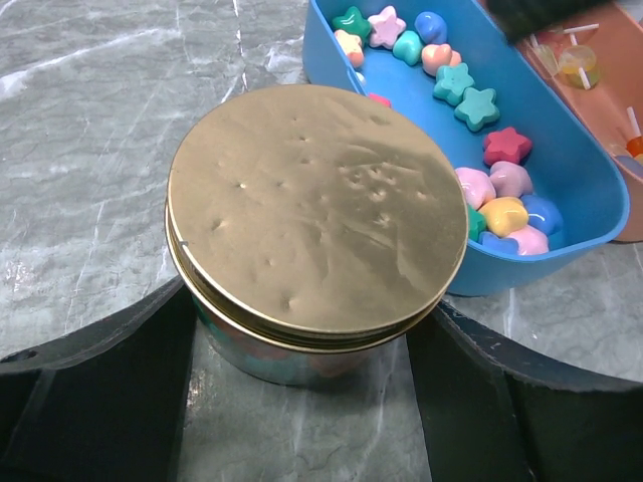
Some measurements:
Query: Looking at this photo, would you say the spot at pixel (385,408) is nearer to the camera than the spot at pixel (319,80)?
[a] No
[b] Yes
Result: b
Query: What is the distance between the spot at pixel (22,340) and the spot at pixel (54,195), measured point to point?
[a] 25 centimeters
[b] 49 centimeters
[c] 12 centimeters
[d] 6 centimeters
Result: d
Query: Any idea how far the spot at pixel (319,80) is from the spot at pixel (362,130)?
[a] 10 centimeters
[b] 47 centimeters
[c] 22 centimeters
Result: a
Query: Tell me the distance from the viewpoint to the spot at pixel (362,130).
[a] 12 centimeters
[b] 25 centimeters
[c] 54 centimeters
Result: a
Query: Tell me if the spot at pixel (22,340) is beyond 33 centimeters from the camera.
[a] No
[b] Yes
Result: a
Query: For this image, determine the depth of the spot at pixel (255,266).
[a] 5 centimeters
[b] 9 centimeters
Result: b
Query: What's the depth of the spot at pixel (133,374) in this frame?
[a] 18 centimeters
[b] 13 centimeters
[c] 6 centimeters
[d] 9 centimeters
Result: d
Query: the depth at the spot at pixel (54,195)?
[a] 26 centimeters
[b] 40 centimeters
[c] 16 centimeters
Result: c
